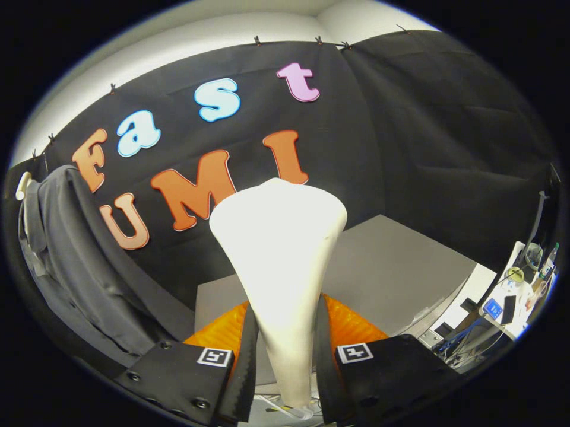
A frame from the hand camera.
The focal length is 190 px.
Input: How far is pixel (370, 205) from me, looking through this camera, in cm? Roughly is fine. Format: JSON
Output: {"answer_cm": 114}
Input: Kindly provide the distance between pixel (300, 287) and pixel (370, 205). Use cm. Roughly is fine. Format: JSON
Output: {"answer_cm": 116}
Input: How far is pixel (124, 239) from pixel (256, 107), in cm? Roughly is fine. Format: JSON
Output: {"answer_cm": 102}
